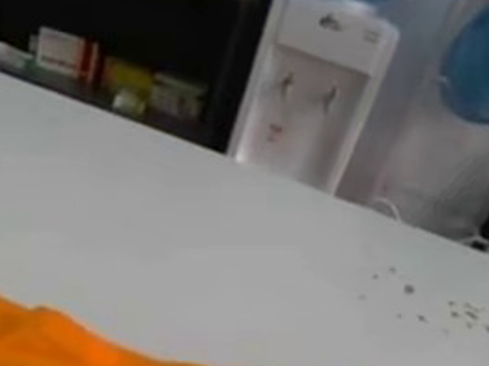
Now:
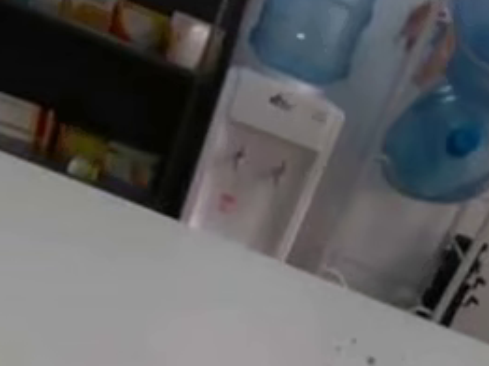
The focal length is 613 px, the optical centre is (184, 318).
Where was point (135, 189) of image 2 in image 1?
[181, 123]
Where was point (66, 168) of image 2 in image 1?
[111, 104]
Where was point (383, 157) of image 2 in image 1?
[441, 79]
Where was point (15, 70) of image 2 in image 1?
[58, 2]
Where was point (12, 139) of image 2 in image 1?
[56, 74]
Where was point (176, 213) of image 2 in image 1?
[222, 147]
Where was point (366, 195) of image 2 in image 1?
[422, 120]
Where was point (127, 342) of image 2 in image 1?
[165, 274]
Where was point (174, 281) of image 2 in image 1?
[212, 214]
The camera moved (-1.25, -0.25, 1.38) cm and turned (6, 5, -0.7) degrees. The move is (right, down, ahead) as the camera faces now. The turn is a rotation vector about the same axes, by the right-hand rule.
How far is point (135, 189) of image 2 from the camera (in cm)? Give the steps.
In image 1: (181, 123)
Lens distortion: small
With the camera's turn undone = (181, 123) rotated by (-6, -5, 0.7) degrees = (130, 191)
Disparity in x = 130 - 135 = -5 px, too small to triangulate
Depth ≈ 183.0 cm
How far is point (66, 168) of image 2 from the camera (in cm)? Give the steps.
In image 1: (111, 104)
Lens distortion: small
With the camera's turn undone = (111, 104) rotated by (-6, -5, 0.7) degrees = (61, 170)
Disparity in x = 61 - 66 = -5 px, too small to triangulate
Depth ≈ 175.4 cm
